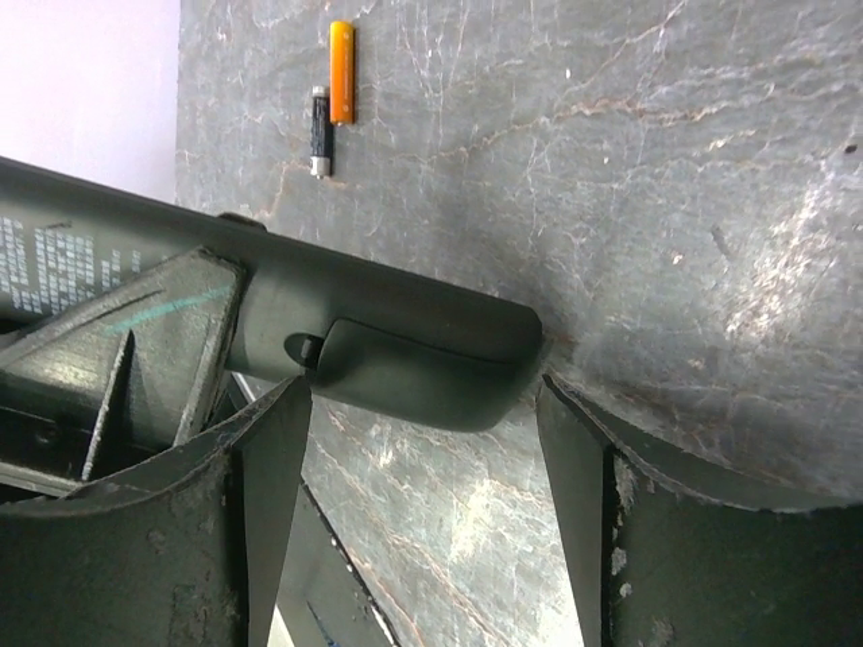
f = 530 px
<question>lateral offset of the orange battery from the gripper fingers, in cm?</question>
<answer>3.5 centimetres left</answer>
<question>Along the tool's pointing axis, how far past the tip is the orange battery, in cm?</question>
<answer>approx. 16.8 centimetres</answer>
